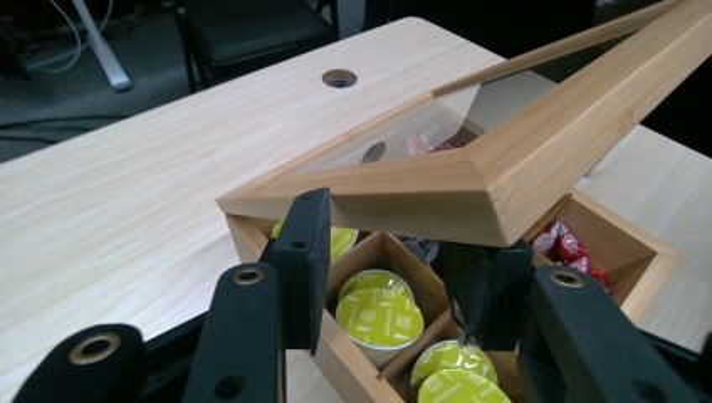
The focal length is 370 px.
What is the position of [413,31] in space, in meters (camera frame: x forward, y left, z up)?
(0.620, -0.099, 0.291)

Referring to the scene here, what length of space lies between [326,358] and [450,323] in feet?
0.26

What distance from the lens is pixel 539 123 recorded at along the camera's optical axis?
95 millimetres

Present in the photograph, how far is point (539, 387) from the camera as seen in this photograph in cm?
6.8

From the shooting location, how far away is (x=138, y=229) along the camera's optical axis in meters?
0.33

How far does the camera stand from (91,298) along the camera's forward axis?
28.7cm

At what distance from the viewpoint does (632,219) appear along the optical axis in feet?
1.22

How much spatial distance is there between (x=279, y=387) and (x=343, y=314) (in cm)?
17.7

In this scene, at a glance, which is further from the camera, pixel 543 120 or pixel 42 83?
pixel 42 83

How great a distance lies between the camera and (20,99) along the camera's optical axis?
1416 mm

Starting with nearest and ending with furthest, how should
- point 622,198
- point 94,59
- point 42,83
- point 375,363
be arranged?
point 375,363 → point 622,198 → point 42,83 → point 94,59

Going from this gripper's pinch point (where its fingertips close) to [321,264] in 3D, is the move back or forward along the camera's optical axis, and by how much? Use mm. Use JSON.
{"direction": "back", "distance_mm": 28}

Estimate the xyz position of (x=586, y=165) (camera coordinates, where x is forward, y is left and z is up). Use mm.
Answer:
(91, -58, 9)

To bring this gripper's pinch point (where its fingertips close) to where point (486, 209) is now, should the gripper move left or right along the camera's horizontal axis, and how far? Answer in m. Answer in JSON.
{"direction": "right", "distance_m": 0.017}

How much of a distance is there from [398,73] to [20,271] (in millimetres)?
477

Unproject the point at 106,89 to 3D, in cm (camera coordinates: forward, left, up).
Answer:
(149.3, 103.1, 46.3)

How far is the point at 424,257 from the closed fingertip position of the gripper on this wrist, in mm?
142

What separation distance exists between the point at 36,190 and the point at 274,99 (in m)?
0.27

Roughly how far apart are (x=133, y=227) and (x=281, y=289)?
317 mm

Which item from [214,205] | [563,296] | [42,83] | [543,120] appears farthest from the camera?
[42,83]

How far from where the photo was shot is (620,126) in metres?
0.10

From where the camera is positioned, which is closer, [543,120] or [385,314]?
[543,120]

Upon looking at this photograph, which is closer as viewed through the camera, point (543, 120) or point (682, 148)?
point (543, 120)

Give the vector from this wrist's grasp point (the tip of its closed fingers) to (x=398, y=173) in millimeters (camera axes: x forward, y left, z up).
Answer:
(-8, -3, 16)

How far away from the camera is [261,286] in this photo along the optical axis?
0.227ft

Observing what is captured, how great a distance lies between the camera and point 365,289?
245 mm

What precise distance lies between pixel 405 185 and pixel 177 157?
0.37 metres
